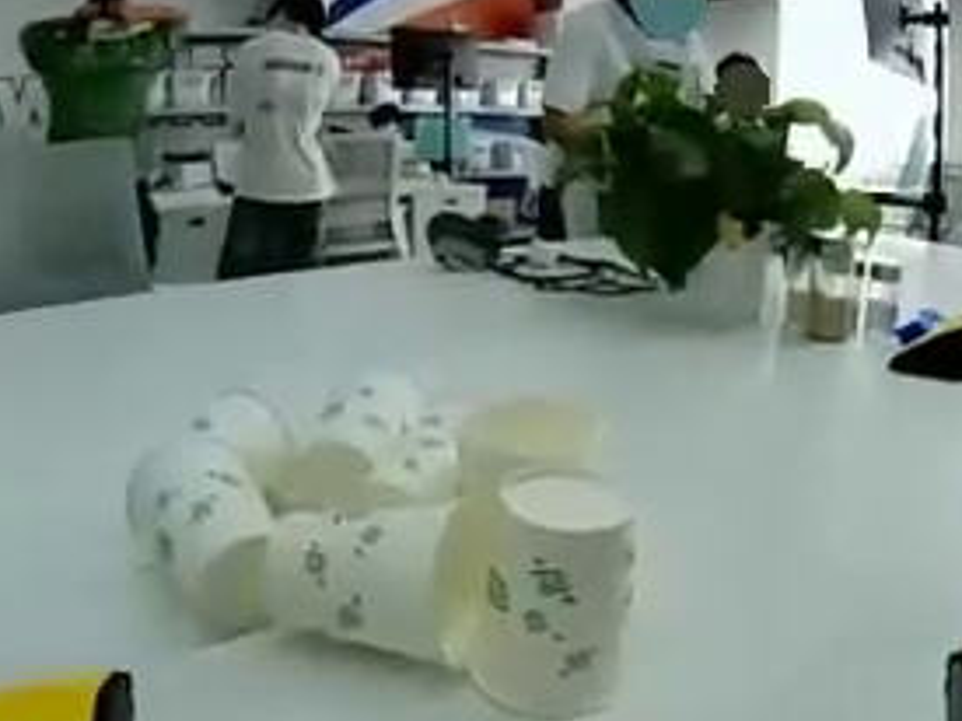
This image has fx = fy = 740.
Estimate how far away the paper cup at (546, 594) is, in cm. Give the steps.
Real span ≈ 5.3 cm
Edge pixels: (489, 584), (627, 609)
Apparent span = sqrt((627 - 489)^2 + (609 - 584)^2) = 140 px
Depth = focal length * real span / apparent span = 740 * 5.3 / 140 = 28.0 cm
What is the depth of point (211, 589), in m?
0.29
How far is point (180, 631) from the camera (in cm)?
30.1
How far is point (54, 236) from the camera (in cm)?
129.0
